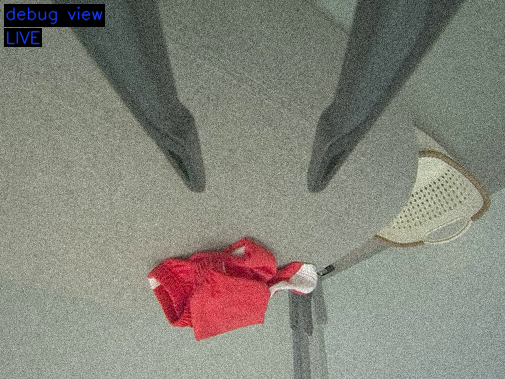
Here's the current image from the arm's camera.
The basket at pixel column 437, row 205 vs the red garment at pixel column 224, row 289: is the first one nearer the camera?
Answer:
no
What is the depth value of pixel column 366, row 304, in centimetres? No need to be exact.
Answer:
77
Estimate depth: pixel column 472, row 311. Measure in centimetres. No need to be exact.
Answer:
53
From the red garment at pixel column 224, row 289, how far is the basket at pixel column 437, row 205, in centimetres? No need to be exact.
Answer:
63
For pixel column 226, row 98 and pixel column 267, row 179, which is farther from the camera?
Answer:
pixel column 267, row 179
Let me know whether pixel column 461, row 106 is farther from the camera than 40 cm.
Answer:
yes
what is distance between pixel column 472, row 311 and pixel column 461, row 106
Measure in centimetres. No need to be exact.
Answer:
45
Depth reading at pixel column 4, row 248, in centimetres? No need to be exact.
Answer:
30
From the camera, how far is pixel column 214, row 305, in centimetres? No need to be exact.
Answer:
27
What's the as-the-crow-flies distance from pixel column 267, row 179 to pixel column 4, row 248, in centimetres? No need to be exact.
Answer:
32
